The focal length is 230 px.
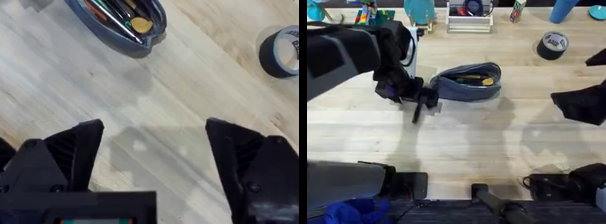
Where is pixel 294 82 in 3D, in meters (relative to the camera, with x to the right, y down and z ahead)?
(0.304, -0.062, 0.470)

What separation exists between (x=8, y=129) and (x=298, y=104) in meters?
0.574

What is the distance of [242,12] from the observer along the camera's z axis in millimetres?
461

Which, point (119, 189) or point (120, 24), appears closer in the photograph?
point (120, 24)

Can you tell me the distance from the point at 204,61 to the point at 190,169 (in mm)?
218

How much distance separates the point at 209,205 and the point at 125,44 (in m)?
0.352

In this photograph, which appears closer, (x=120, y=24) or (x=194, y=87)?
(x=120, y=24)

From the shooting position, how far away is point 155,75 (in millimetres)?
447

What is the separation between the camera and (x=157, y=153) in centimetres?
44.6

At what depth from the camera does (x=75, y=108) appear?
0.434 metres

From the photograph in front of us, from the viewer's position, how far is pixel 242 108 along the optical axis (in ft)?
1.510

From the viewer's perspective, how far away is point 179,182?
1.476ft

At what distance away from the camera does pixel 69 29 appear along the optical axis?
1.423 feet

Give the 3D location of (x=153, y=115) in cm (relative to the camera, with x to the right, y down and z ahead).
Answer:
(0.7, 0.5, 44.6)

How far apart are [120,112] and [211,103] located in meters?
0.182

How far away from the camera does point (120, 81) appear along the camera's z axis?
44.1 centimetres

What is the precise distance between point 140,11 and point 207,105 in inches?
8.62

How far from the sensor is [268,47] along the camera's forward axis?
0.434 meters

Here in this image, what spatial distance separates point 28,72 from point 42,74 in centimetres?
2.6

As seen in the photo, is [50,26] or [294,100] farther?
[294,100]

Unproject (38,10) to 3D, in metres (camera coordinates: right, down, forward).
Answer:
(-0.208, -0.192, 0.429)
